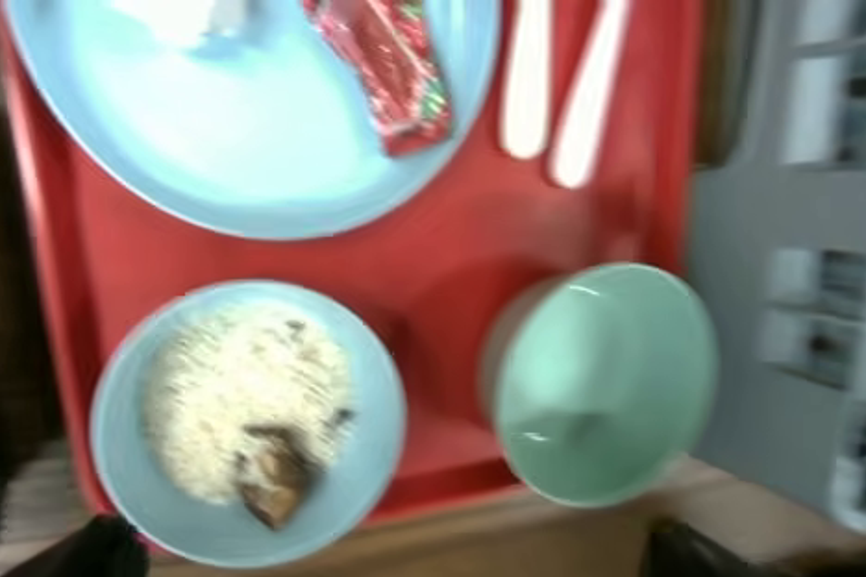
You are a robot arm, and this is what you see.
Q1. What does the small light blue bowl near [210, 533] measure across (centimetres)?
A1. ~13 centimetres.

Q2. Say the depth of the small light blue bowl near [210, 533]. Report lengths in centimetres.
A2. ~25 centimetres.

